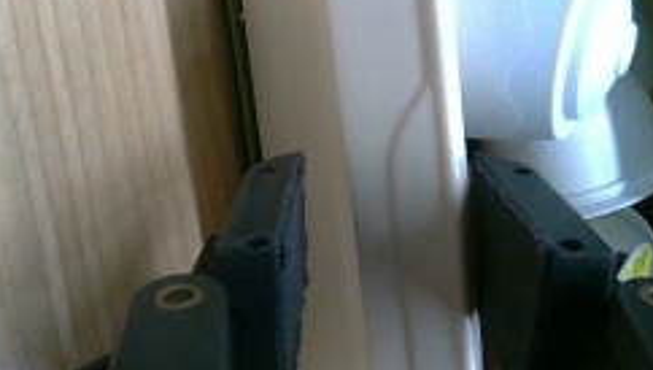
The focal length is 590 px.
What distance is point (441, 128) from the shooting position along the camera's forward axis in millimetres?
84

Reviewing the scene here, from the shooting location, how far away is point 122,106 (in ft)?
0.37

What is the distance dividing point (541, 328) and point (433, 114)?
3.2 cm

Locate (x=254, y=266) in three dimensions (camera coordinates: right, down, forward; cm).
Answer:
(-0.9, 1.0, 7.3)

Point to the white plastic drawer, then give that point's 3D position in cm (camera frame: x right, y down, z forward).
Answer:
[392, 125], at (1.0, -0.9, 8.6)

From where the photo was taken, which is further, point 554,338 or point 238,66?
point 238,66

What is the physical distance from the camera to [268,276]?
2.86 inches

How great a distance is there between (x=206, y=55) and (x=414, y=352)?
0.270 feet

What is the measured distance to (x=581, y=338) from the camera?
71mm

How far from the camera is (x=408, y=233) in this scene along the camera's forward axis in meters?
0.09

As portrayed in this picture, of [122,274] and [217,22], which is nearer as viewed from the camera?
[122,274]

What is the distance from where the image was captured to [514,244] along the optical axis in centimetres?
7.6

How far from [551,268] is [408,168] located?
0.03 meters

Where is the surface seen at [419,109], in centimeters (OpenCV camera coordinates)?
(1.3, -1.1, 8.4)

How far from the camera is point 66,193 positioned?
0.10 meters

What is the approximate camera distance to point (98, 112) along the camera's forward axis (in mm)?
106

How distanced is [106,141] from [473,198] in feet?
0.22

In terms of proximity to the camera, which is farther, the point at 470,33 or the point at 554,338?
the point at 470,33
